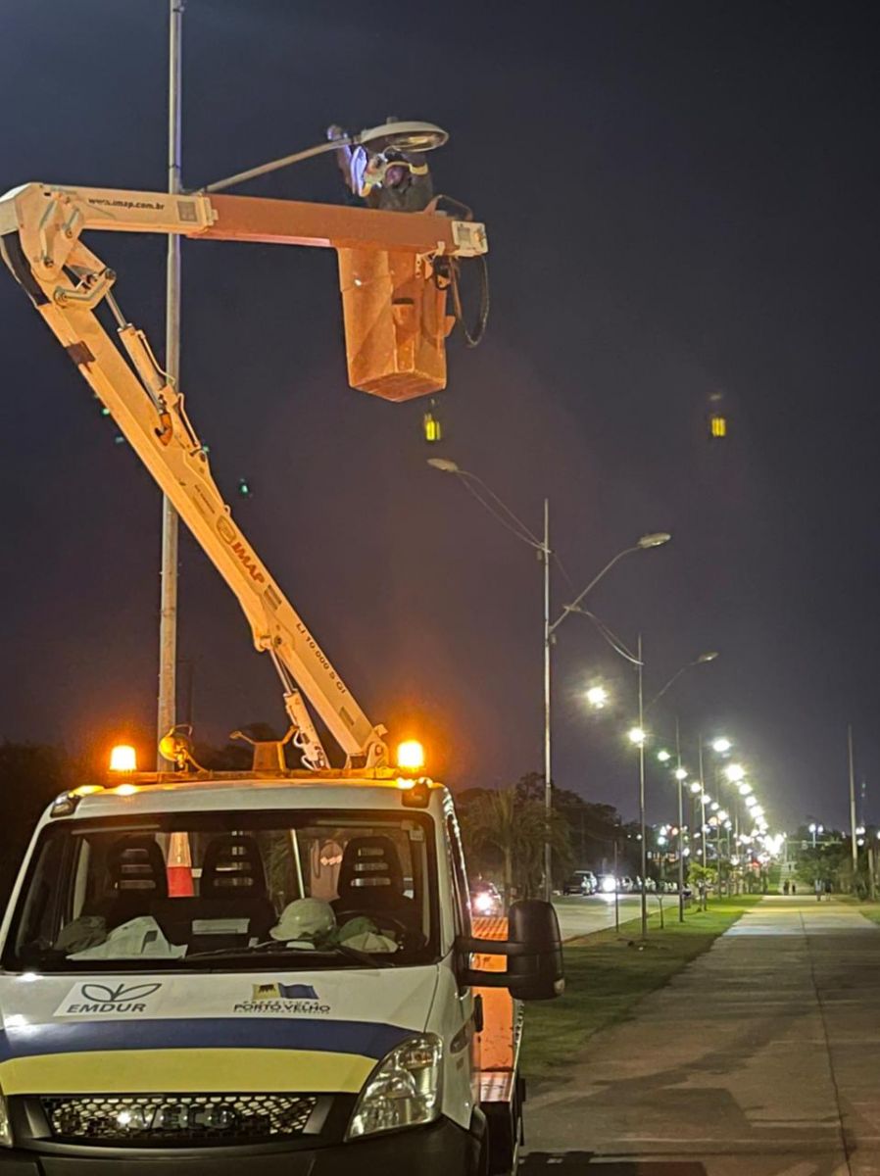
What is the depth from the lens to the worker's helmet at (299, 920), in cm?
631.2
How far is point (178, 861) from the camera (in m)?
7.49
